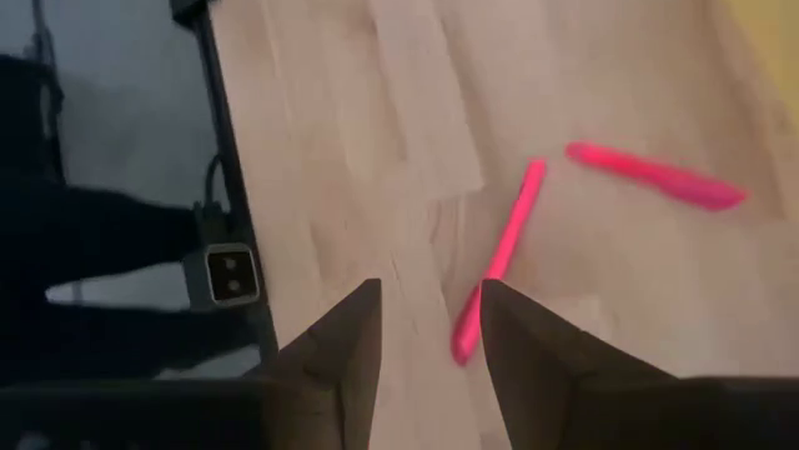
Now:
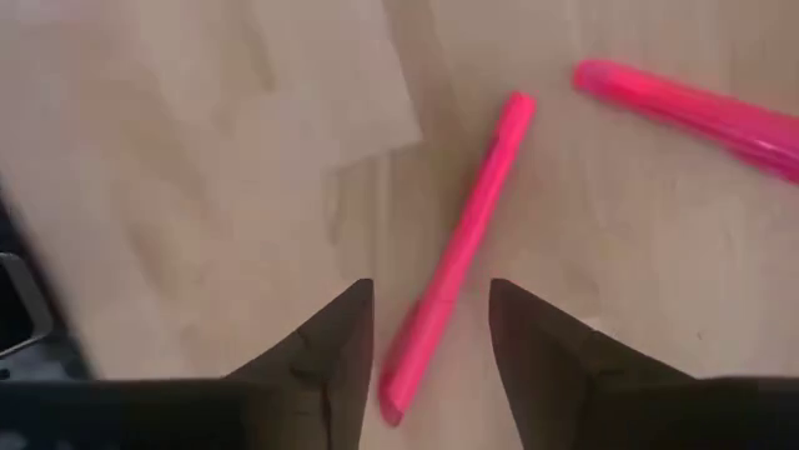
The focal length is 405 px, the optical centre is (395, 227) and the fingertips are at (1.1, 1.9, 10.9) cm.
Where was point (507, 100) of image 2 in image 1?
[530, 165]
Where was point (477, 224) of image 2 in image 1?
[512, 237]
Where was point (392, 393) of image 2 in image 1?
[460, 343]
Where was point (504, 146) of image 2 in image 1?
[528, 190]
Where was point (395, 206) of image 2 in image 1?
[468, 225]
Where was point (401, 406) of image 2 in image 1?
[466, 353]
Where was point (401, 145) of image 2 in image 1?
[473, 189]
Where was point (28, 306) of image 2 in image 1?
[255, 278]
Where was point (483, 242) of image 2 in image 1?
[516, 249]
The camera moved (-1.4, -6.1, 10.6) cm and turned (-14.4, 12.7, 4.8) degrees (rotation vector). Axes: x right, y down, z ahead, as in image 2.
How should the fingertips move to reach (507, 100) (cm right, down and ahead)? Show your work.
In image 1: (530, 165)
Lens distortion: small
Corrected for the turn = (530, 165) rotated by (14.4, -12.7, -4.8) degrees = (432, 52)
Disparity in x = 432 - 507 = -75 px
Pixels from centre = 432 - 395 = 37 px
Depth = (focal length * move right - pixels from centre * move ahead) / disparity = (405 * (-1.4) - 37 * 10.6) / (-75) = (-567 - 392.2) / (-75) = -959.2 / (-75) = 12.8 cm
Right of the camera = (x - centre x) * depth / focal length = (507 - 395) * 12.8 / 405 = 3.5 cm
Down from the camera = (y - centre y) * depth / focal length = (100 - 227) * 12.8 / 405 = -4.0 cm
Offset = (right, down, depth) - fingertips = (3.5, -4.0, 12.8) - (1.1, 1.9, 10.9) = (2.4, -5.9, 1.9) cm
Between the fingers? no
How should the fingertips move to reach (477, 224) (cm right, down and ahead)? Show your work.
In image 1: (512, 237)
Lens distortion: small
Corrected for the turn = (512, 237) rotated by (14.4, -12.7, -4.8) degrees = (417, 129)
Disparity in y = 129 - 224 = -95 px
Pixels from centre = 129 - 227 = -98 px
Depth = (focal length * move down - pixels from centre * move ahead) / disparity = (405 * (-6.1) - (-98) * 10.6) / (-95) = (-2470.5 - (-1038.8)) / (-95) = -1431.7 / (-95) = 15.1 cm
Right of the camera = (x - centre x) * depth / focal length = (477 - 395) * 15.1 / 405 = 3.1 cm
Down from the camera = (y - centre y) * depth / focal length = (224 - 227) * 15.1 / 405 = -0.1 cm
Offset = (right, down, depth) - fingertips = (3.1, -0.1, 15.1) - (1.1, 1.9, 10.9) = (2.0, -2.0, 4.2) cm
Between the fingers? no
